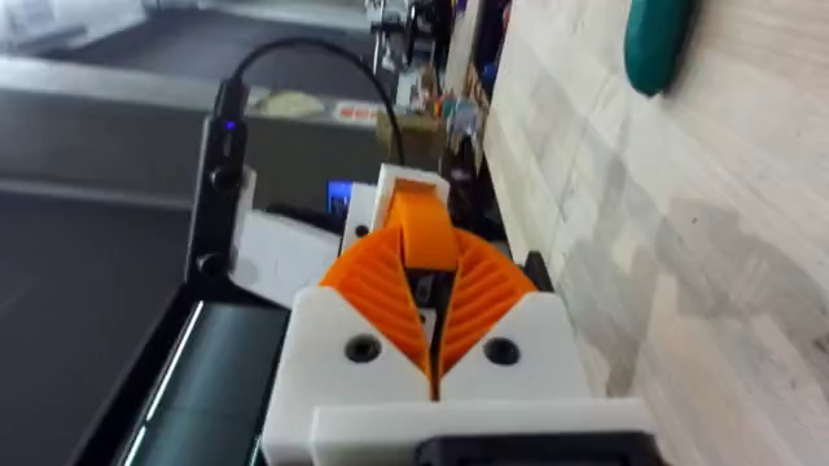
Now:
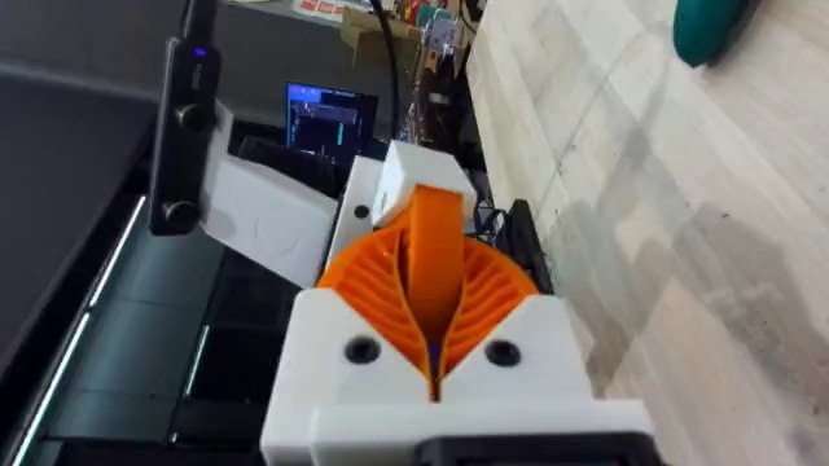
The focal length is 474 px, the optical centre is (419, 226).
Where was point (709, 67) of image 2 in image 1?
[664, 95]
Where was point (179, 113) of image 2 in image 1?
[212, 175]
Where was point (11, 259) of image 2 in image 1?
[76, 364]
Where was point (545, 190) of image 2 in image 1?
[553, 237]
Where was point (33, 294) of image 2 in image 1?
[93, 397]
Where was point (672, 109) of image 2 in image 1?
[642, 137]
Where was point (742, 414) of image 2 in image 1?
[734, 404]
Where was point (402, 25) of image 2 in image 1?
[431, 120]
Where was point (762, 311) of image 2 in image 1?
[734, 298]
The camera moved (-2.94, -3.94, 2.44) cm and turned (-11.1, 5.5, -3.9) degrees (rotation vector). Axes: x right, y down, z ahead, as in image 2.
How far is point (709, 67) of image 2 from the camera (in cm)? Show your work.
In image 1: (664, 95)
Lens distortion: small
Without the rotation = (664, 95) rotated by (11.1, -5.5, 3.9) degrees = (635, 15)
Disparity in x = 635 - 709 = -74 px
Pixels from centre = 635 - 419 = 216 px
Depth = (focal length * move right - pixels from centre * move ahead) / disparity = (474 * (-2.94) - 216 * 2.44) / (-74) = (-1393.56 - 527.04) / (-74) = -1920.6 / (-74) = 26.0 cm
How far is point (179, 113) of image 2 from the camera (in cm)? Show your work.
In image 1: (212, 175)
Lens distortion: small
Without the rotation = (212, 175) rotated by (11.1, -5.5, 3.9) degrees = (152, 57)
Disparity in y = 57 - 113 = -56 px
Pixels from centre = 57 - 226 = -169 px
Depth = (focal length * move down - pixels from centre * move ahead) / disparity = (474 * (-3.94) - (-169) * 2.44) / (-56) = (-1867.56 - (-412.36)) / (-56) = -1455.2 / (-56) = 26.0 cm
